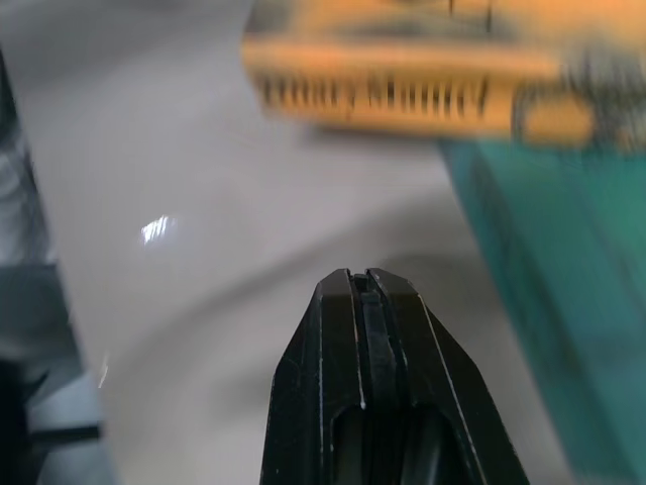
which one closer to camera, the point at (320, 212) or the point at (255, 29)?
The point at (255, 29).
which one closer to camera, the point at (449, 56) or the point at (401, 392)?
The point at (401, 392).
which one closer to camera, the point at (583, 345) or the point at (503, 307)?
The point at (583, 345).
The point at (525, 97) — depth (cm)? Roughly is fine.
Roughly 10 centimetres.
